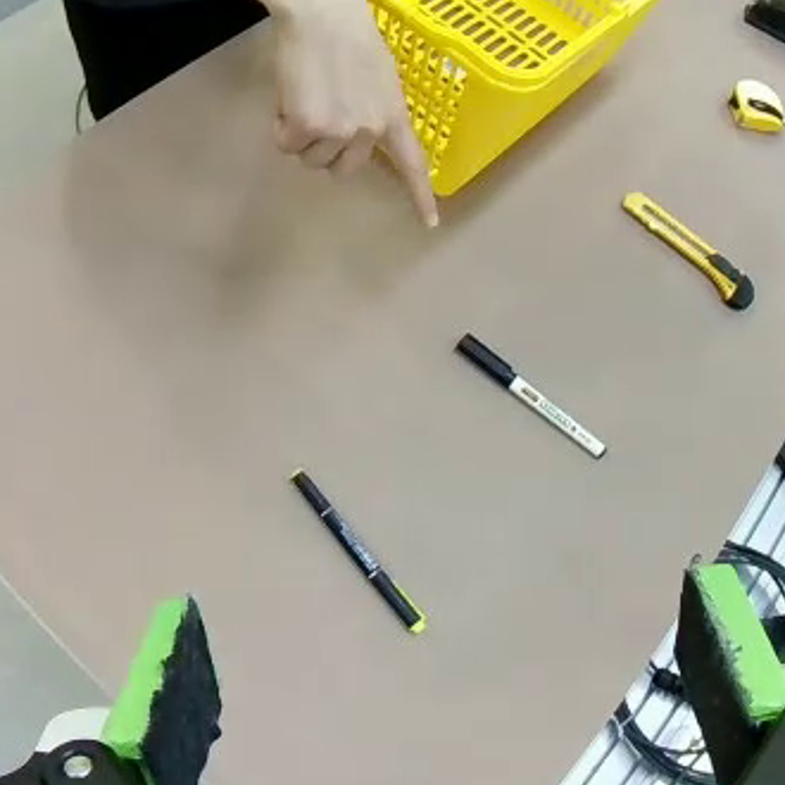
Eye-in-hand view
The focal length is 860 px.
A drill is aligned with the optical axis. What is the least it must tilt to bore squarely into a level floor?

Roughly 26 deg.

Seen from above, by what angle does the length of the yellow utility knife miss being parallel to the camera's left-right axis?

Roughly 45 deg.

